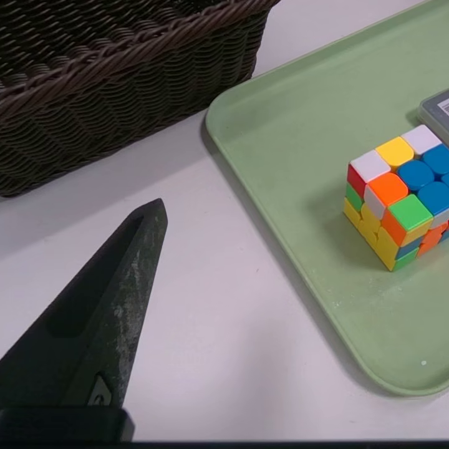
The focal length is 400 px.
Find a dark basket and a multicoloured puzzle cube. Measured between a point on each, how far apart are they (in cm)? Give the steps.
Dark basket: pixel (32, 83), depth ~ 22.3 cm
Multicoloured puzzle cube: pixel (412, 189), depth ~ 22.2 cm
Difference in the image plane ~ 22.0 cm
Depth difference = 22.3 - 22.2 = 0.1 cm
Distance = sqrt(difference in the image plane**2 + depth difference**2) = sqrt(22.0**2 + 0.1**2) = 22.0 cm
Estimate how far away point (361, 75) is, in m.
0.344
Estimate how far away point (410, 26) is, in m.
0.369
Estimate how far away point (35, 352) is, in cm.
6.8
